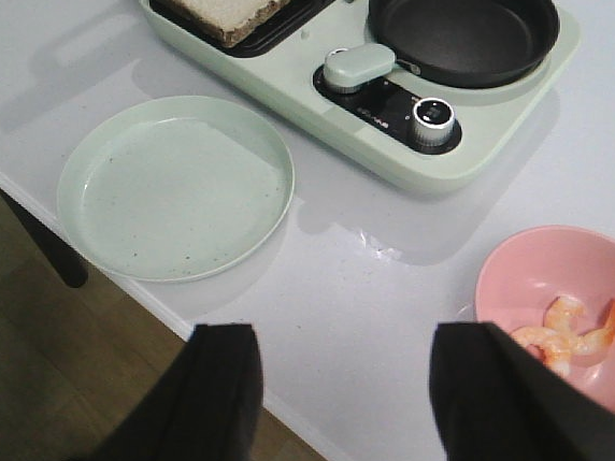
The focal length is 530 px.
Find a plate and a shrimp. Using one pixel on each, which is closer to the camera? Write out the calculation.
Plate: at (177, 186), depth ≈ 44.5 cm
Shrimp: at (553, 344), depth ≈ 36.6 cm
Comparison: 36.6 < 44.5
Answer: shrimp
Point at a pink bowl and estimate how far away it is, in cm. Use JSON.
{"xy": [543, 263], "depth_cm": 38.4}
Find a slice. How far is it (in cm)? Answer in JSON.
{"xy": [225, 5], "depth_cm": 46.3}
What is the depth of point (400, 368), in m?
0.373
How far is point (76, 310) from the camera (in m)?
1.211
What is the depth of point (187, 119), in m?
0.483
